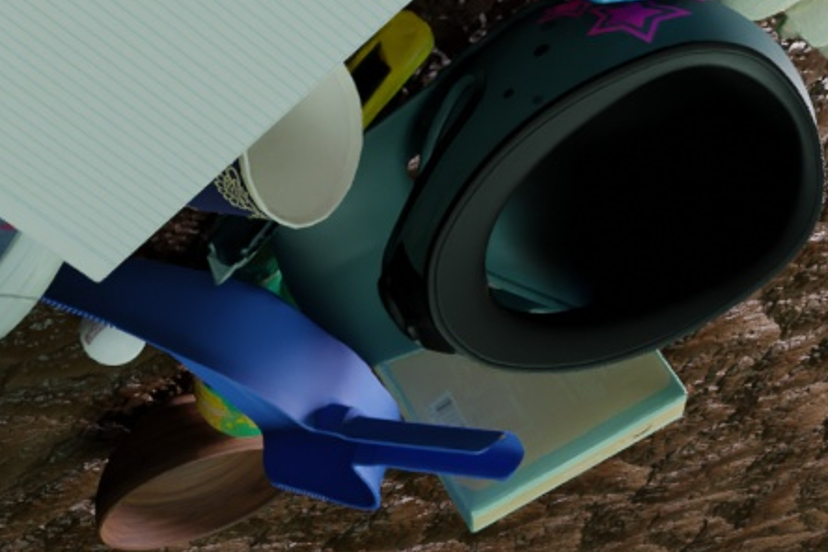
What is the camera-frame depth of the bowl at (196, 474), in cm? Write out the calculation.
Opposite edges: (95, 494), (277, 494)
Actual size across the view ≈ 12.5 cm
Size in the image = 277 - 95 = 182 px
Focal length ≈ 1710 px
Distance = focal length × actual size / size in the image = 1710 × 12.5 / 182 = 117.4 cm
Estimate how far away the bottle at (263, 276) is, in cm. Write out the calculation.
Opposite edges: (254, 220), (228, 436)
Actual size across the view ≈ 13.2 cm
Size in the image = √((254 - 228)² + (436 - 220)²) = 218 px
Distance = focal length × actual size / size in the image = 1710 × 13.2 / 218 = 103.5 cm
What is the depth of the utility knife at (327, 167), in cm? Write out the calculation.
Opposite edges: (413, 10), (217, 282)
Actual size across the view ≈ 17.1 cm
Size in the image = √((413 - 217)² + (282 - 10)²) = 335 px
Distance = focal length × actual size / size in the image = 1710 × 17.1 / 335 = 87.3 cm
